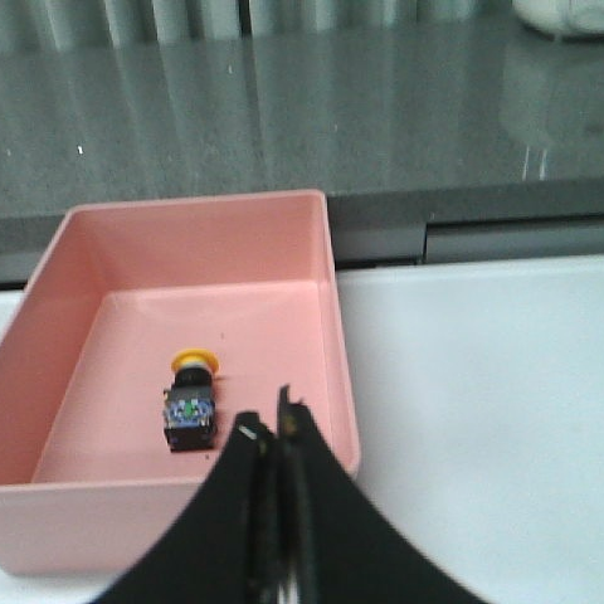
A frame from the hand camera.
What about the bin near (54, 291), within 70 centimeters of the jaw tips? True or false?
true

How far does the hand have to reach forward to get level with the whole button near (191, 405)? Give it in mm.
303 millimeters

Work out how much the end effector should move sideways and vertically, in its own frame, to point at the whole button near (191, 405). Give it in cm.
5.8 centimeters to the left / 17.4 centimeters down

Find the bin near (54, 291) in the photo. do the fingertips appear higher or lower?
lower

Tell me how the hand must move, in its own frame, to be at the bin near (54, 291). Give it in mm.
179 millimeters to the left / 114 millimeters down / 385 millimeters forward

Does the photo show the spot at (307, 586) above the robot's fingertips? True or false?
false

